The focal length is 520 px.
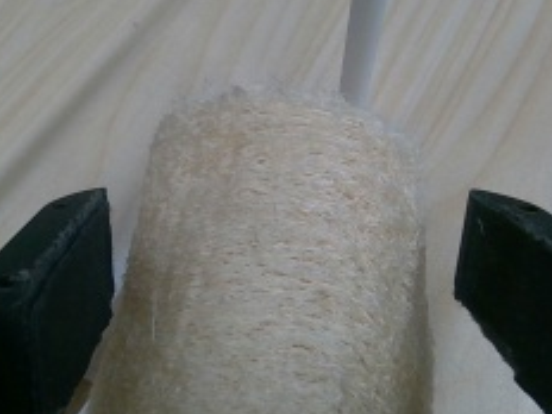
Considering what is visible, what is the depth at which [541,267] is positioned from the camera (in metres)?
0.081

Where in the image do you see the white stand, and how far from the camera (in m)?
[369,1], 0.110 m

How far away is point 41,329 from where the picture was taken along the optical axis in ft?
0.215

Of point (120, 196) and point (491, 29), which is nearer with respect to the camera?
point (120, 196)

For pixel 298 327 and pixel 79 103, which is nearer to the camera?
pixel 298 327

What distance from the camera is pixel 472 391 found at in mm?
139

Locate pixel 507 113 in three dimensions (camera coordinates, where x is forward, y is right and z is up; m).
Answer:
(0.179, 0.078, 0.032)

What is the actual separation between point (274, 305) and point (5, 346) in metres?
0.038

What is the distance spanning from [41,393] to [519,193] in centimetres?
14.8

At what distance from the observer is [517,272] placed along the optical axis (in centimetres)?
8.6

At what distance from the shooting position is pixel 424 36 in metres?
0.194

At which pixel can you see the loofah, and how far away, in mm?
[277,286], 82 mm

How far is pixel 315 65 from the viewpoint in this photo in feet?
0.616

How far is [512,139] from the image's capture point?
0.174m

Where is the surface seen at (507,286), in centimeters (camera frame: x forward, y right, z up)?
(8.9, 3.8, -1.3)

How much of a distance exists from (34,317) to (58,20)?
6.79 inches

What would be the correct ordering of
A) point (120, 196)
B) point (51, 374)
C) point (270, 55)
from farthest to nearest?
point (270, 55), point (120, 196), point (51, 374)

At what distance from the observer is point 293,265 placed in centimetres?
8.4
